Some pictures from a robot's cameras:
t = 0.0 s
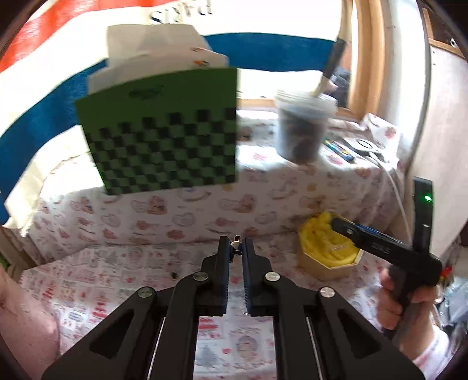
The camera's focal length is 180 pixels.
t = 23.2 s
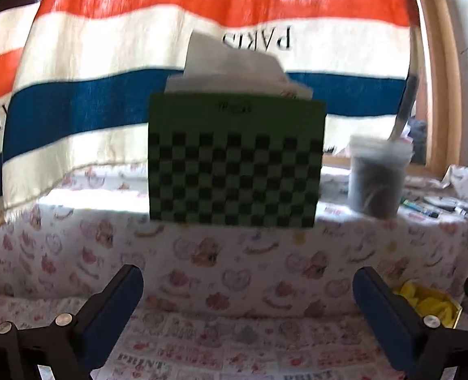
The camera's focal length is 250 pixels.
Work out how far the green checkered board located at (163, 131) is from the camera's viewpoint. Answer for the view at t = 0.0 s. Approx. 158 mm.
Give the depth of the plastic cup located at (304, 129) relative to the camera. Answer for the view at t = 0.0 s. Approx. 223 mm.
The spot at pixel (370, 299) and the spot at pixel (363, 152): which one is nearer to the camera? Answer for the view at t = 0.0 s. The spot at pixel (370, 299).
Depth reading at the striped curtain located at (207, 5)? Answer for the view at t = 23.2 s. Approx. 276 mm.
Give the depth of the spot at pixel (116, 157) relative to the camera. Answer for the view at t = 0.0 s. Approx. 165 mm.
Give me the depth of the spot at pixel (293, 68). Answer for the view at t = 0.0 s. Approx. 201 mm.
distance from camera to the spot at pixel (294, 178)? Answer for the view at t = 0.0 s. Approx. 250 mm.
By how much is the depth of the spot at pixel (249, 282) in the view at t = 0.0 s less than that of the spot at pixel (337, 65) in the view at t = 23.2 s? 204 mm.
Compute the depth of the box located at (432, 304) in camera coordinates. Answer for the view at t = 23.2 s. Approx. 238 mm.
